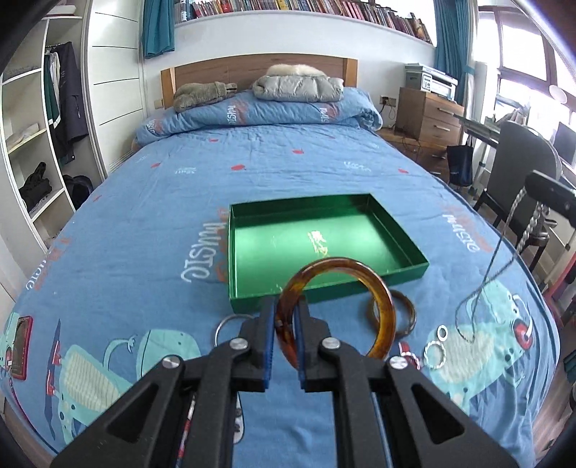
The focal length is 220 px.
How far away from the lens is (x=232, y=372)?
6.6 centimetres

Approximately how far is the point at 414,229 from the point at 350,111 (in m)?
1.08

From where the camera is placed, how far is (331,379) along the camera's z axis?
0.07 meters

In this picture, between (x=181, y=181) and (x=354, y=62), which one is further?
(x=354, y=62)

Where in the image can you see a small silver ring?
[434,355]

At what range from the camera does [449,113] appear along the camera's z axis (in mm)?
1209

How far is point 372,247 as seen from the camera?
37.0 cm

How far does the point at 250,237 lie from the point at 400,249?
0.27 m

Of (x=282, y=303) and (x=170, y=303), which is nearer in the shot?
(x=282, y=303)

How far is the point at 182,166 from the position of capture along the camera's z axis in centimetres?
68.3

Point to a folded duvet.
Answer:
(259,112)

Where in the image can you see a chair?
(518, 173)

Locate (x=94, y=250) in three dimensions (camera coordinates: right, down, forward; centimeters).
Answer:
(-44.0, 1.7, 37.1)

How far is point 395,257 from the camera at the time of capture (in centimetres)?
35.0

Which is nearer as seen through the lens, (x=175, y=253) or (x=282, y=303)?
(x=282, y=303)

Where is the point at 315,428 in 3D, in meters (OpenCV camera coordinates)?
(0.032, 0.198, 0.171)

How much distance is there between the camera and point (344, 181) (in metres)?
0.59

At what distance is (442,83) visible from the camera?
1120mm

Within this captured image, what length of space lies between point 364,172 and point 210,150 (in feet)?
1.98

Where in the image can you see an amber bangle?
(338, 262)

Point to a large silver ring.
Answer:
(230, 318)

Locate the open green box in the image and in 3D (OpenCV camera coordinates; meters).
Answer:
(270, 252), at (-0.024, 0.016, 0.361)

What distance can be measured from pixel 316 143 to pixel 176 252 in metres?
0.76
